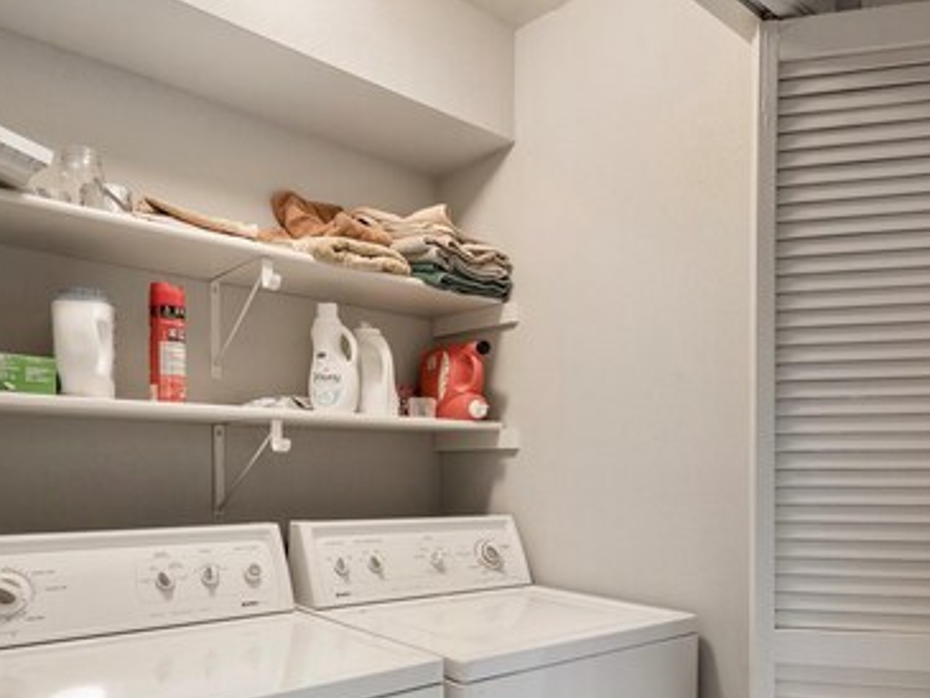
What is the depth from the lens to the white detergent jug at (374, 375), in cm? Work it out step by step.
Edges: (374, 326), (379, 417)
Actual size across the view ≈ 25.4 cm
Apparent size = √((379 - 374)² + (417 - 326)²) = 91 px
Focal length ≈ 750 px
Distance = focal length · actual size / apparent size = 750 · 25.4 / 91 = 209.3 cm
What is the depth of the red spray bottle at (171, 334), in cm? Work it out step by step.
Edges: (168, 282), (168, 402)
Actual size across the view ≈ 27.3 cm
Apparent size = 402 - 282 = 120 px
Distance = focal length · actual size / apparent size = 750 · 27.3 / 120 = 170.6 cm
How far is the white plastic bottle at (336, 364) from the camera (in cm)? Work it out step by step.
Edges: (335, 303), (330, 412)
Actual size across the view ≈ 29.1 cm
Apparent size = √((335 - 330)² + (412 - 303)²) = 109 px
Distance = focal length · actual size / apparent size = 750 · 29.1 / 109 = 200.2 cm
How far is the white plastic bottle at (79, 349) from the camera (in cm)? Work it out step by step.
Edges: (82, 287), (84, 397)
Actual size across the view ≈ 23.3 cm
Apparent size = √((84 - 82)² + (397 - 287)²) = 110 px
Distance = focal length · actual size / apparent size = 750 · 23.3 / 110 = 158.9 cm
